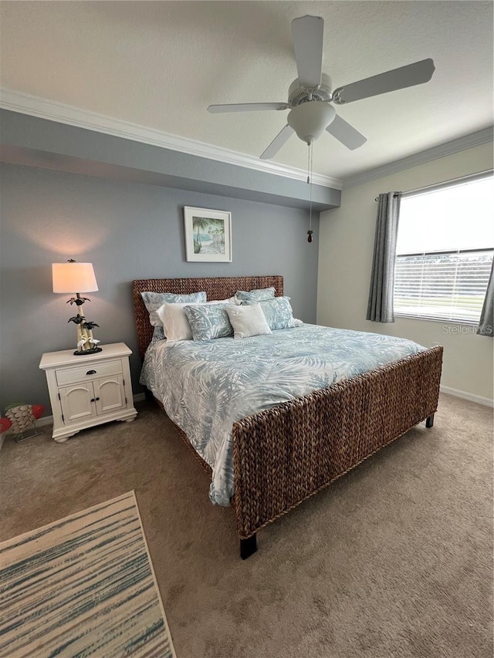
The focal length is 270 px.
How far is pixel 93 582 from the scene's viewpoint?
3.95 feet

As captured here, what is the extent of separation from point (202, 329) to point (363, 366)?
1.43 metres

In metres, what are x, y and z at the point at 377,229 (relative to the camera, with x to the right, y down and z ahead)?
(1.63, -1.25, 3.37)

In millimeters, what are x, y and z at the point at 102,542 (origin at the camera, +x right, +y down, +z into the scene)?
(-746, 1103, 1385)

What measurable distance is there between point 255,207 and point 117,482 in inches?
132

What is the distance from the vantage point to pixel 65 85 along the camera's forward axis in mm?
1806

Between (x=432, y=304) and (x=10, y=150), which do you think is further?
(x=432, y=304)

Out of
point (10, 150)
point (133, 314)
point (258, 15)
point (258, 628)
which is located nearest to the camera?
point (258, 628)

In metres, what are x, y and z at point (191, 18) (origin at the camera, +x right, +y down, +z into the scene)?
(-0.28, -1.58, 1.36)

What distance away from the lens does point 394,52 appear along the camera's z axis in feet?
5.27

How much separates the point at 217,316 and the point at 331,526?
1858 millimetres

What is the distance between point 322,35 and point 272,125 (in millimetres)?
1246

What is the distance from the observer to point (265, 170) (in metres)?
3.11

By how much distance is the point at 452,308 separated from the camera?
294cm

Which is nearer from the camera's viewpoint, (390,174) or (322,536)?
(322,536)

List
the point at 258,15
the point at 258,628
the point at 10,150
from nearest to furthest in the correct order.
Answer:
the point at 258,628
the point at 258,15
the point at 10,150

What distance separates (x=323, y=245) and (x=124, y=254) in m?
2.91

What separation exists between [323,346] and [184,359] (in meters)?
1.10

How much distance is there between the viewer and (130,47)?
59.7 inches

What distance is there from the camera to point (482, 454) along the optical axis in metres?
2.01

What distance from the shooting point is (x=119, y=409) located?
2.56 m

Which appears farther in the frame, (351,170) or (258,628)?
(351,170)

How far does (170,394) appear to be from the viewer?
7.04 ft
